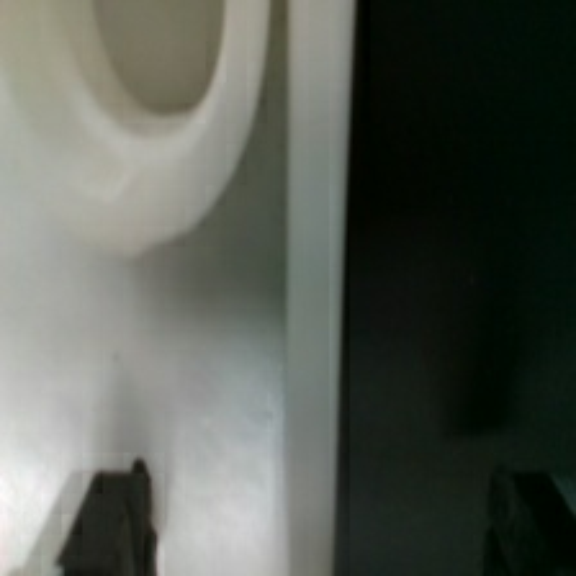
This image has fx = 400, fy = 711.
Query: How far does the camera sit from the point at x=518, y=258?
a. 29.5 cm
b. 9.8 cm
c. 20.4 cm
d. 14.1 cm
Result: b
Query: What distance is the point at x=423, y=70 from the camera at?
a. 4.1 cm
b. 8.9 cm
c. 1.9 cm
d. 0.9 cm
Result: b
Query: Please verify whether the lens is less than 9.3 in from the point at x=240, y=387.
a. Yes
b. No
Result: a
